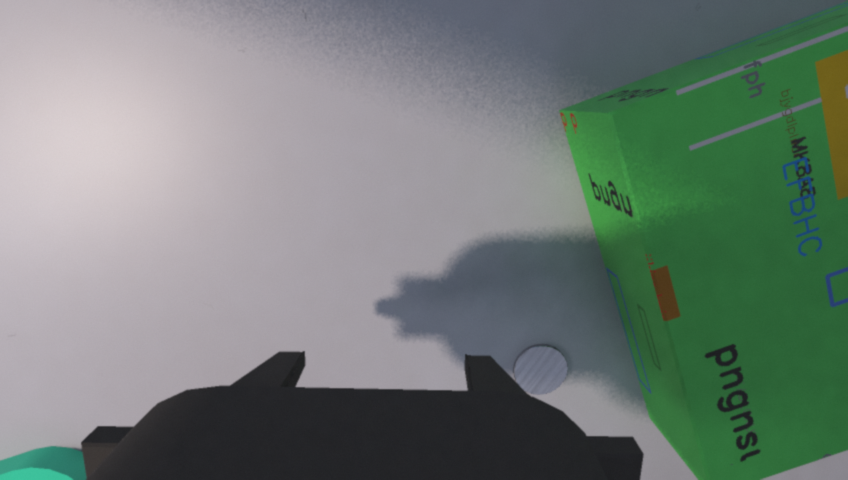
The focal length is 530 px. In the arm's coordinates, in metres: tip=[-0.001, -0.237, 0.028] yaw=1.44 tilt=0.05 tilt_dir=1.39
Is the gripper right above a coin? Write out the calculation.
Coin: at (540, 369)
Going straight down, the gripper lands at: (387, 307)
Gap right in the image ≈ 0.055 m
Gap up in the image ≈ -0.023 m
Image right, in the arm's axes = (cos(yaw), sin(yaw)) = (cos(1.44), sin(1.44)) = (0.130, 0.991)
Image up, in the arm's axes = (-sin(yaw), cos(yaw)) = (-0.991, 0.130)
Move = gap right * image right + gap up * image up = 0.055 * (0.130, 0.991) + (-0.023) * (-0.991, 0.130) = (0.030, 0.052) m
Target = tip + move = (-0.001, -0.237) + (0.030, 0.052) = (0.029, -0.185) m
Length of the move = sqrt(0.030^2 + 0.052^2) = 0.060 m
Lined up (within 0.02 m)? 0.060 >= 0.02, so no
